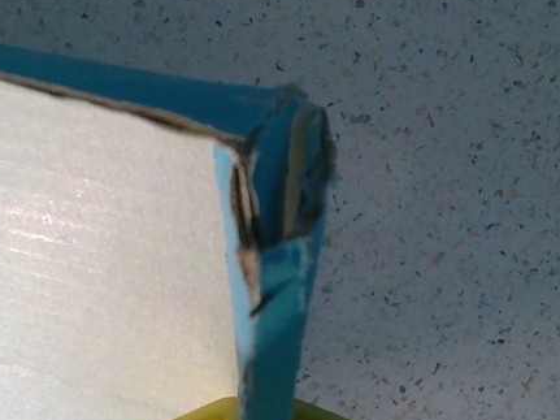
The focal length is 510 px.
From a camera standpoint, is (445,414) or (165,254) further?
(445,414)

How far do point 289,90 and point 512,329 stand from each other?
0.127m

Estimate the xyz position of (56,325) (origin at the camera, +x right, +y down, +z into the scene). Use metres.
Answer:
(-0.071, 0.037, 0.156)

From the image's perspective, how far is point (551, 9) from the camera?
0.192 metres

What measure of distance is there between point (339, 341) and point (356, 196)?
5.3cm

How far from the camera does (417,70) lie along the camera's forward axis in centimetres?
18.3

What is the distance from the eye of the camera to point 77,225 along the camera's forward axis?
5.88 inches

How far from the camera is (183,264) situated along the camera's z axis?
5.90 inches

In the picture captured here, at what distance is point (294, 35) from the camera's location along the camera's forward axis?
0.173 meters

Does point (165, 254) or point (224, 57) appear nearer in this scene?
point (165, 254)

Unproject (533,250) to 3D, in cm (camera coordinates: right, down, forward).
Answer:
(9.7, 1.6, 20.0)

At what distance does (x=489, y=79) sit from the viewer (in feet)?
0.621

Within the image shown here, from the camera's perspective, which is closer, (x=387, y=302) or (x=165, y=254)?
(x=165, y=254)

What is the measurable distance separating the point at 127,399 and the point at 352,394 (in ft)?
0.271

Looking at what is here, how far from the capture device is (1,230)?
0.500 ft

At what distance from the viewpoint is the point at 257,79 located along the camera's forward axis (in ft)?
0.564

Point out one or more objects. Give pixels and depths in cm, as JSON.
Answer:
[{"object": "paper box", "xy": [30, 258], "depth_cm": 15.3}]

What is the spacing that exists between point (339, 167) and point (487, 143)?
5.7cm
